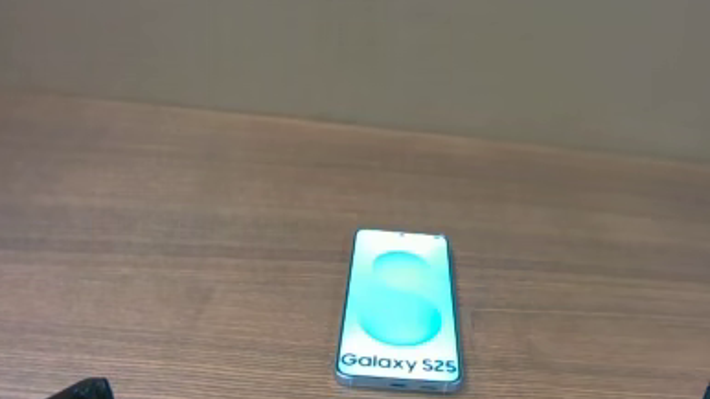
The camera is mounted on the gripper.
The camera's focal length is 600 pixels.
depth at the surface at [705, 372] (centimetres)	34.0
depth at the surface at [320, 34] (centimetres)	57.7
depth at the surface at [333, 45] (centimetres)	58.3
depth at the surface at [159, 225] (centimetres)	43.6
